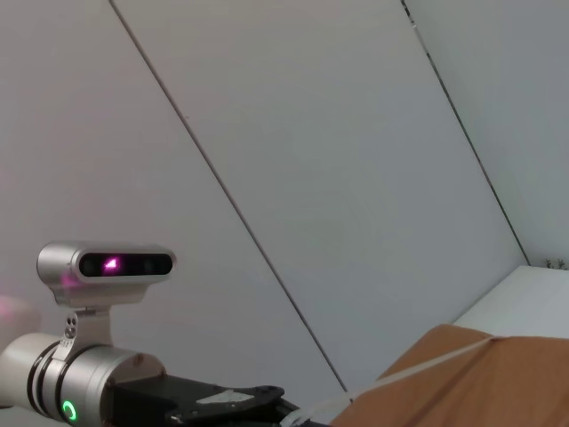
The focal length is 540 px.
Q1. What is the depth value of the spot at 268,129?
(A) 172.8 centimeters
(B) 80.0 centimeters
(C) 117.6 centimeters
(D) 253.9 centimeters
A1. B

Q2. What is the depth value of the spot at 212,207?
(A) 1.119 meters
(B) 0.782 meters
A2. B

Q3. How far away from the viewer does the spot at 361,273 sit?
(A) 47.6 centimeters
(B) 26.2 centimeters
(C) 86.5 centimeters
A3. C

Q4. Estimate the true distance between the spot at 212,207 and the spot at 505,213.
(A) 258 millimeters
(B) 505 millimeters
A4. B

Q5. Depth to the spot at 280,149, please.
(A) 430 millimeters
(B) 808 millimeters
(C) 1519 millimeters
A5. B

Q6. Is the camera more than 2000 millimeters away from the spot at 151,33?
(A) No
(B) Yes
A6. A

